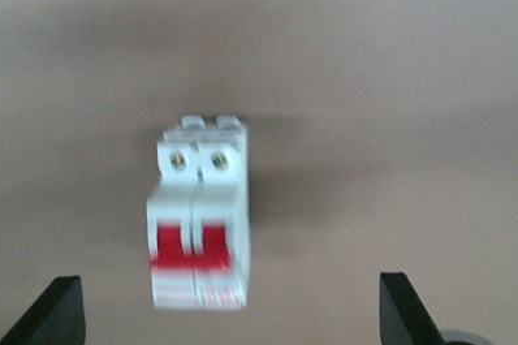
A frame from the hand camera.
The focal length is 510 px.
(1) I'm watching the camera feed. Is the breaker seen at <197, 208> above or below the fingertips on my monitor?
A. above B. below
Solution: A.
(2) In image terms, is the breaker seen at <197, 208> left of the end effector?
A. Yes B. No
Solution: A.
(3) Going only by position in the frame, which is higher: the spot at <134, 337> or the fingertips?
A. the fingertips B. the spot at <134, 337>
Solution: A.
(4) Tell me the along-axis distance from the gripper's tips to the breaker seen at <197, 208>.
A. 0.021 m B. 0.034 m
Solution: B.
